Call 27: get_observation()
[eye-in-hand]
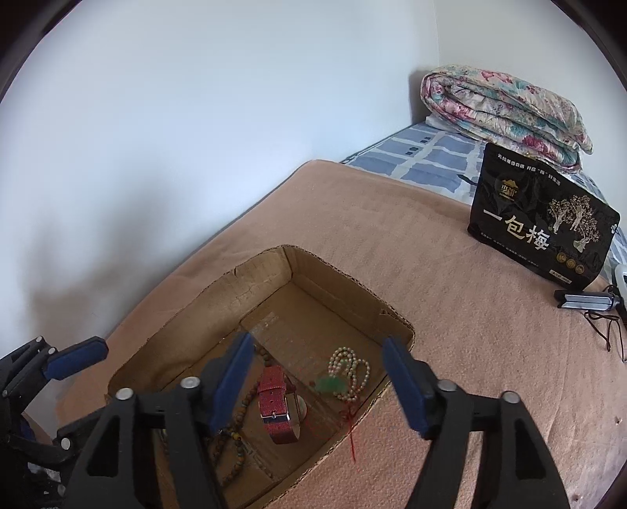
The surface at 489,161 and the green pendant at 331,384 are 33cm apart.
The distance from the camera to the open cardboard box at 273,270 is 26cm.
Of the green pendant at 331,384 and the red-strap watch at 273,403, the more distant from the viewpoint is the green pendant.
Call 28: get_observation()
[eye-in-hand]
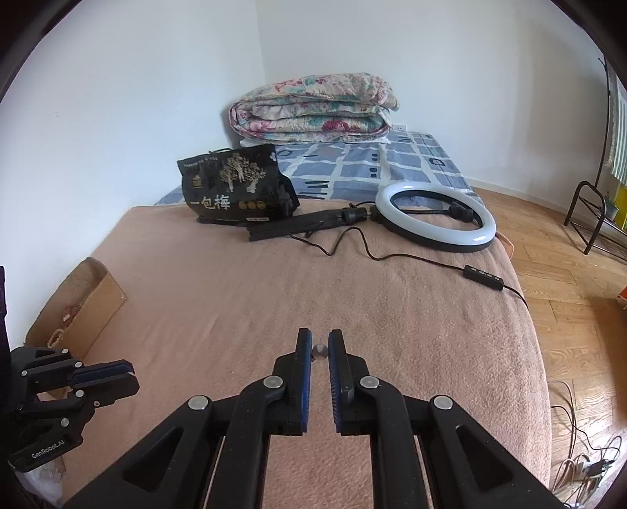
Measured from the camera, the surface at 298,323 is 28cm away.
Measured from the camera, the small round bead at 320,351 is 24cm away.
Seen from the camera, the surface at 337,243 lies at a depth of 39cm.
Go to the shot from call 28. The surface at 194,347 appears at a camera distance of 26cm.
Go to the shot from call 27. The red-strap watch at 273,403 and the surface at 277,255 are 15cm apart.
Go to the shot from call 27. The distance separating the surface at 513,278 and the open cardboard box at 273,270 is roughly 32cm.
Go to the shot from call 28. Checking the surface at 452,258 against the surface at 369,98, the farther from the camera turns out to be the surface at 369,98.
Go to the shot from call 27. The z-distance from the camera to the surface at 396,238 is 33cm.
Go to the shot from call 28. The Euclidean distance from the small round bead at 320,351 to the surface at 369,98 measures 93cm.
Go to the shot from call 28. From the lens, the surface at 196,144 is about 82cm away.
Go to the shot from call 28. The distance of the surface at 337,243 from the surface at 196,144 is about 84cm.
